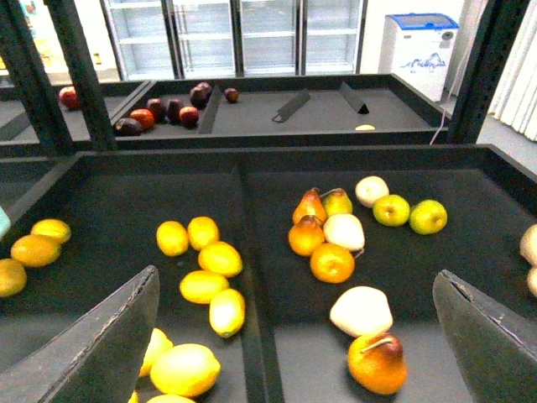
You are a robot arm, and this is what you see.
Q: Suppose the yellow fruit seen at (x=200, y=285) and the round orange-yellow fruit seen at (x=331, y=260) switched positions. On which side of the yellow fruit seen at (x=200, y=285) would the round orange-yellow fruit seen at (x=331, y=260) then be, left or right?
A: left
Q: Viewing this photo the right way up, on which side of the yellow fruit seen at (x=200, y=285) does the round orange-yellow fruit seen at (x=331, y=260) appear: right or left?
A: right
